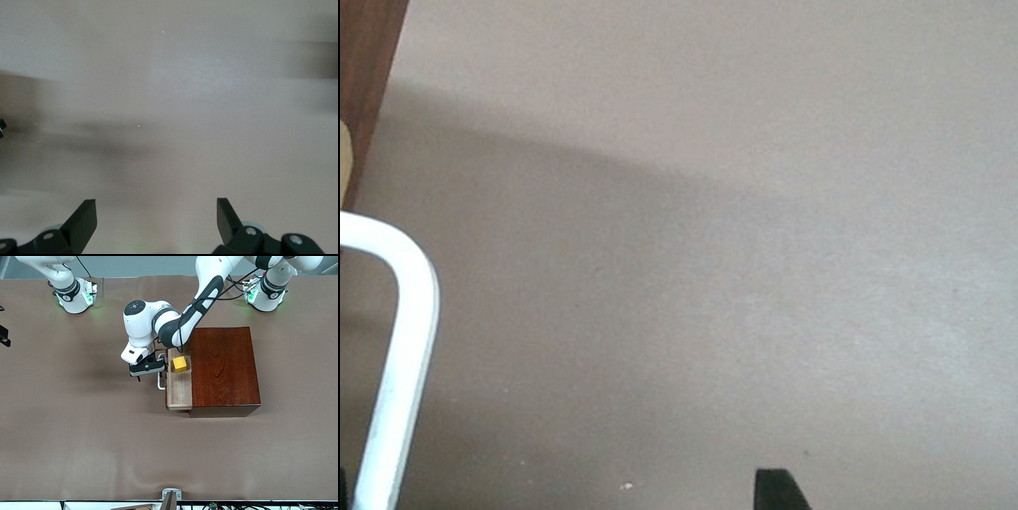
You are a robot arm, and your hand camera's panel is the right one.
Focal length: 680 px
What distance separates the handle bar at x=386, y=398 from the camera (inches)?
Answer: around 5.2 in
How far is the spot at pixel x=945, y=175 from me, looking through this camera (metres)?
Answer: around 0.317 m
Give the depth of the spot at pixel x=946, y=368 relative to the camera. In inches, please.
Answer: around 12.0 in
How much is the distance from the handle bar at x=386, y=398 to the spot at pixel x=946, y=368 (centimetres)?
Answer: around 24.3 cm
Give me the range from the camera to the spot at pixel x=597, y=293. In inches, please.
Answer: around 11.4 in
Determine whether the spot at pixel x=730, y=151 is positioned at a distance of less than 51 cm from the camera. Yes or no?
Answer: yes
